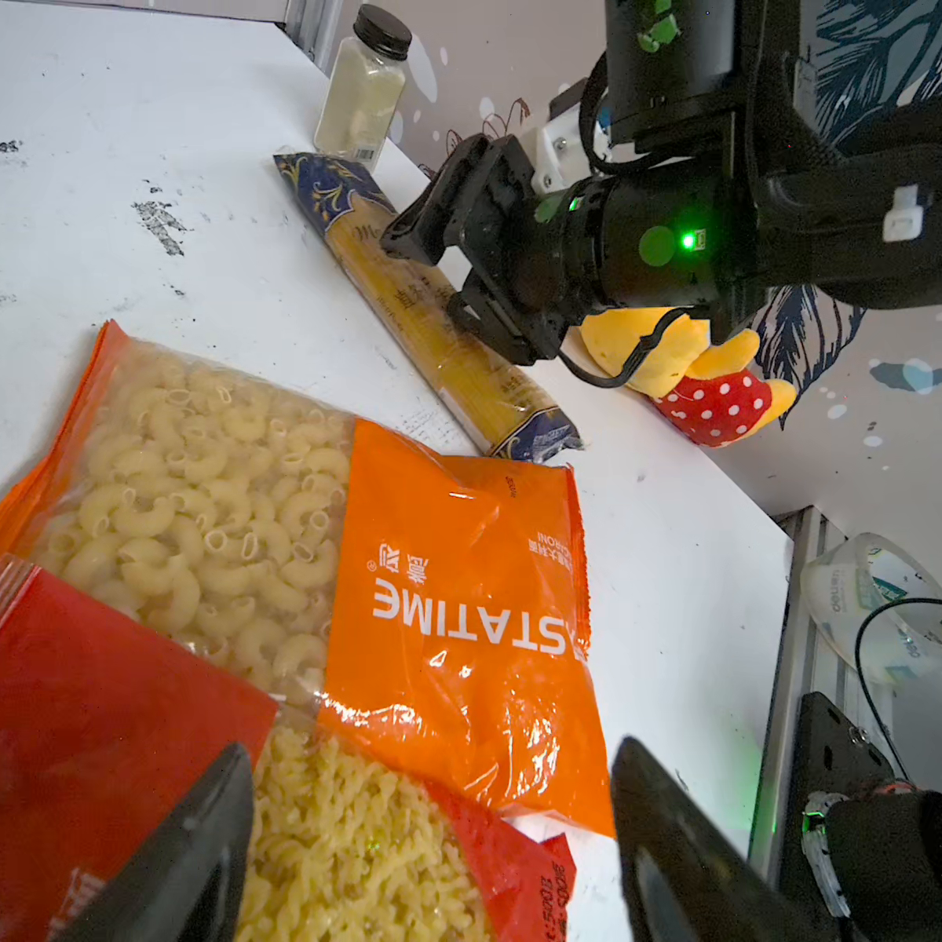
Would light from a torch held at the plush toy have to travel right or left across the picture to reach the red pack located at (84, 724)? Left.
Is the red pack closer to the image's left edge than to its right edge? Yes.
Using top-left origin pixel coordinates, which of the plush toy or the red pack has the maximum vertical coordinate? The red pack.
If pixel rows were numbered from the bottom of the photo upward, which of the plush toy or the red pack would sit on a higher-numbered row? The plush toy.
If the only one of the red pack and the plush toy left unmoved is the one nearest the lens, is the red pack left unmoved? Yes.
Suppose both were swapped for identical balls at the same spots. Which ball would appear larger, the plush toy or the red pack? The red pack.
